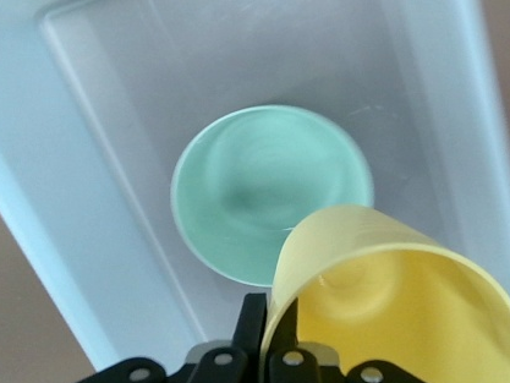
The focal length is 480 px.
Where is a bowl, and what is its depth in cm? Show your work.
Pixel: (259, 192)
Edge pixels: (188, 247), (339, 126)
Apparent size = √((339 − 188)² + (247 − 126)²) = 193 px
True size ≈ 13.2 cm
Depth = focal length × true size ÷ apparent size = 480 × 13.2 ÷ 193 = 32.8 cm
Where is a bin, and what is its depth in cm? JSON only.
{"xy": [3, 149], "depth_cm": 24.3}
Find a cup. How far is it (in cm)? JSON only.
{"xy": [418, 321], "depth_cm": 20.1}
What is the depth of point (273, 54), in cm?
30.9
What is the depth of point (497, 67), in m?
0.315
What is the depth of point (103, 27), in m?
0.300
